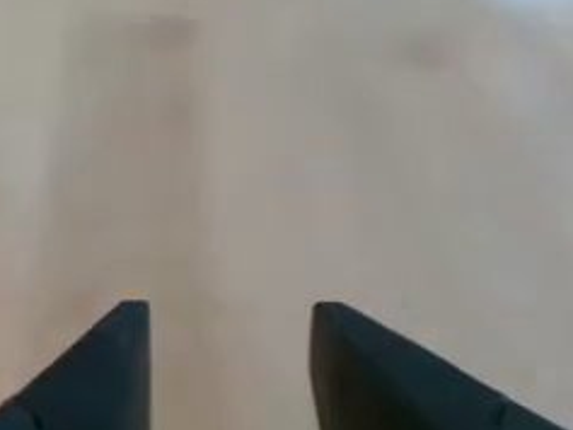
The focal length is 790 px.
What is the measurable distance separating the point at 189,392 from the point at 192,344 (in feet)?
0.04

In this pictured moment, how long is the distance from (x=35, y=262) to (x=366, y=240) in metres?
0.09

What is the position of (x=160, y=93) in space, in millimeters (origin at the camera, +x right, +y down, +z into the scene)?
(-42, -41, 258)

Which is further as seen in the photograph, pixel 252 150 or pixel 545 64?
pixel 545 64

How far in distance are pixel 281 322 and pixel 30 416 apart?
0.428ft

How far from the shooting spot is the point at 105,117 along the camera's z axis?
0.24m

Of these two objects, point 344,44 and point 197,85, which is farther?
point 344,44

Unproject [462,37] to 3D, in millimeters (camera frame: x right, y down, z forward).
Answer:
(66, -69, 315)

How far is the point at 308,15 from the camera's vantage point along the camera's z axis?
31.0 centimetres

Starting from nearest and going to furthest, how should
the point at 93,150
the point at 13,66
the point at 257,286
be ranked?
the point at 257,286, the point at 93,150, the point at 13,66

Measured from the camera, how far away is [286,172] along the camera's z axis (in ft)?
0.79

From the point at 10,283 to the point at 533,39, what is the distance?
22.6 cm

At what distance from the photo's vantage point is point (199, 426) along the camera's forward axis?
173mm

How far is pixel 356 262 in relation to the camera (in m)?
0.22

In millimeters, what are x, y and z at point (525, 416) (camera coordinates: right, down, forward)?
(21, 18, 77)

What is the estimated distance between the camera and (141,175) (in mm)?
228

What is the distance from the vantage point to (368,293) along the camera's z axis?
21.1 cm

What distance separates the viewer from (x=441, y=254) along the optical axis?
0.23 meters

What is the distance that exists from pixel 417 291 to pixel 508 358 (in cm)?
2.7

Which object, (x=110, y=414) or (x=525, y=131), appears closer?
(x=110, y=414)

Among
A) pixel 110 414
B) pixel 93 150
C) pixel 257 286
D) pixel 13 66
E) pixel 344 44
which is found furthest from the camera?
pixel 344 44

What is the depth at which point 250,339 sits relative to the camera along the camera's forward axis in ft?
0.63

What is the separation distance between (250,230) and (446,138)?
0.08 meters
